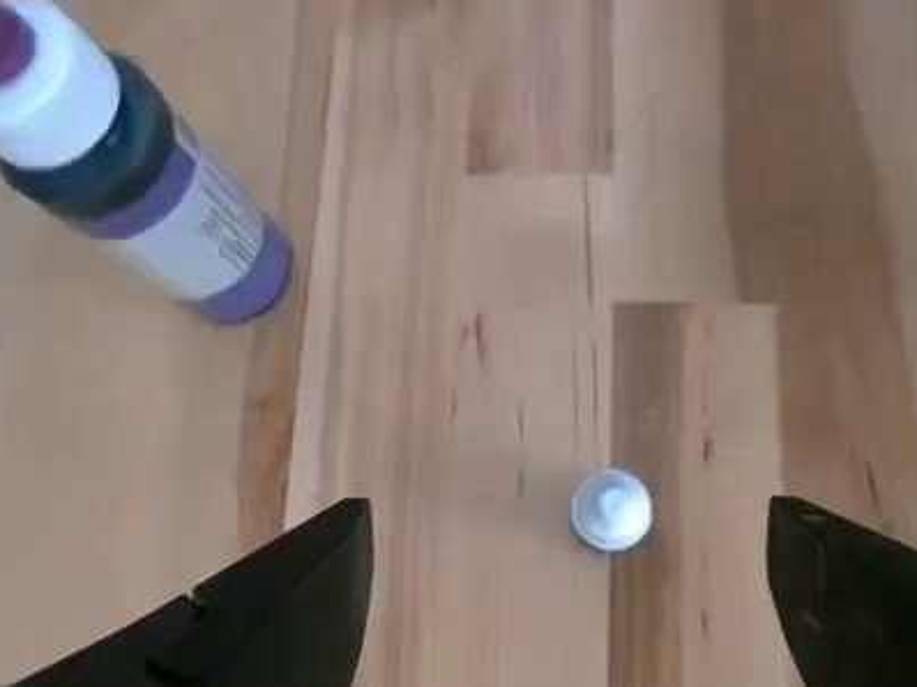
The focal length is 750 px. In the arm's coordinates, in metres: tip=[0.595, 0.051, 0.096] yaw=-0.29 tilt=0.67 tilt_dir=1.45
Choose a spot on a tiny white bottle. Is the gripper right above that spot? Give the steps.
Tiny white bottle: at (611, 512)
Spot straight below the gripper: (596, 571)
Gap right in the picture: about 0.005 m
Gap up in the picture: about 0.009 m
Picture right, in the arm's axes = (cos(yaw), sin(yaw)) = (cos(-0.29), sin(-0.29)) = (0.958, -0.286)
Picture up, in the arm's axes = (-sin(yaw), cos(yaw)) = (0.286, 0.958)
Move = gap right * picture right + gap up * picture up = 0.005 * (0.958, -0.286) + 0.009 * (0.286, 0.958) = (0.007, 0.007) m
Goal = tip + move = (0.595, 0.051) + (0.007, 0.007) = (0.602, 0.058) m
Distance to move = sqrt(0.007^2 + 0.007^2) = 0.010 m
Lined up (within 0.02 m)? 0.010 < 0.02, so yes
